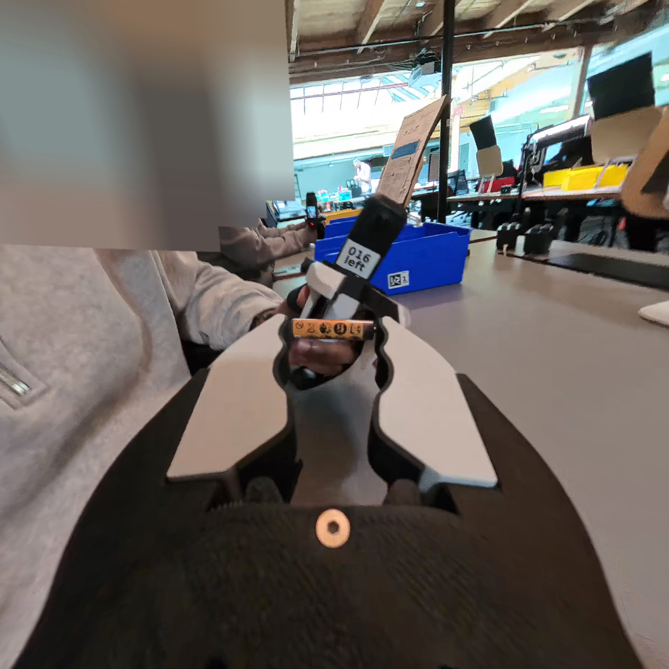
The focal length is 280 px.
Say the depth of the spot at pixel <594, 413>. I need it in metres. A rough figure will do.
0.23 metres
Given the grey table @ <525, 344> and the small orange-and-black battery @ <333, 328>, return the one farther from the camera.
The grey table
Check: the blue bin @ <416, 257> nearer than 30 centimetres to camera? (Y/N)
N
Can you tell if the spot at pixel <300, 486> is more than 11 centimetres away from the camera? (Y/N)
Y
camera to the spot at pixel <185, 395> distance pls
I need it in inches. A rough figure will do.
3 inches
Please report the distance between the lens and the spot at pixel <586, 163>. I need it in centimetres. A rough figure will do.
220 centimetres
